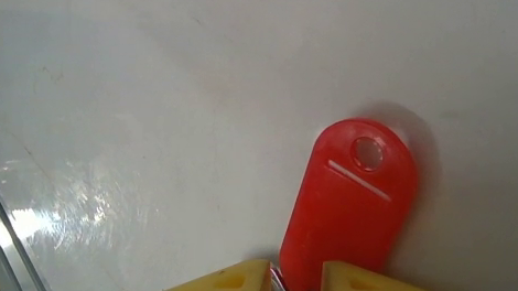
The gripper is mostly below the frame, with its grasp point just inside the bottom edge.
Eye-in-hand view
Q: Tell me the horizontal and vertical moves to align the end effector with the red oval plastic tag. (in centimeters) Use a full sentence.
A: The lateral and vertical move bringing the gripper in line with the red oval plastic tag is 1.1 centimetres right and 2.2 centimetres up.
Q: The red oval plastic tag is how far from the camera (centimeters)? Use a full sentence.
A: Measured from the camera, the red oval plastic tag is 8.5 centimetres away.
